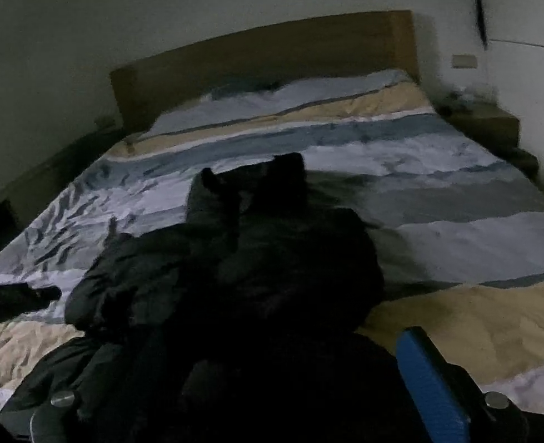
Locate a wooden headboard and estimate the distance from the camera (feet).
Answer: 266,62, 5.9 feet
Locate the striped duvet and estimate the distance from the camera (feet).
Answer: 494,240, 1.7 feet
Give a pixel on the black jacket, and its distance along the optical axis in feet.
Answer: 272,268, 1.4 feet
